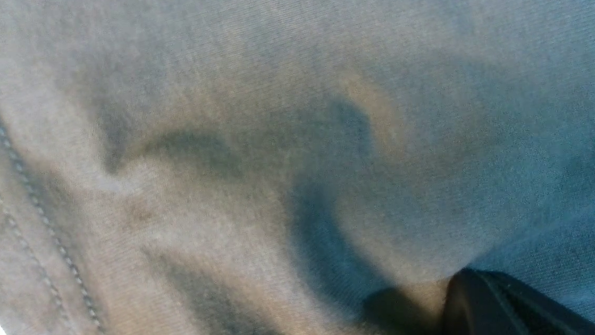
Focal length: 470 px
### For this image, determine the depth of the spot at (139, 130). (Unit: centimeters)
9.6 centimeters.

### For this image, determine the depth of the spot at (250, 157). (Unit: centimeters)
9.7 centimeters.

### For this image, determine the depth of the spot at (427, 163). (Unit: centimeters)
9.7 centimeters.

